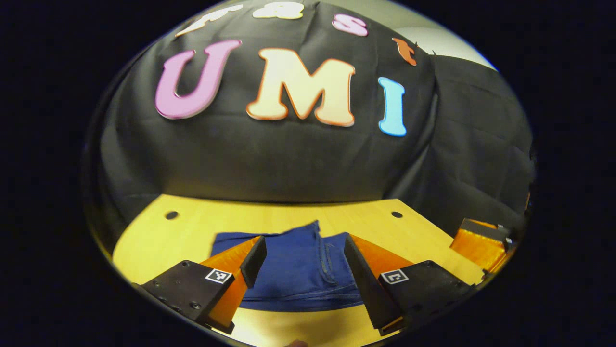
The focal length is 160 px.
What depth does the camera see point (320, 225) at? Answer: 44.3 cm.
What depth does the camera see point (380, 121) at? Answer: 48.5 cm.
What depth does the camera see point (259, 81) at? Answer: 33.9 cm.
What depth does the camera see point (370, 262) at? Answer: 8.6 cm.
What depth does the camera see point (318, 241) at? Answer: 35.7 cm.
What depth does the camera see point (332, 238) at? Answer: 37.5 cm.
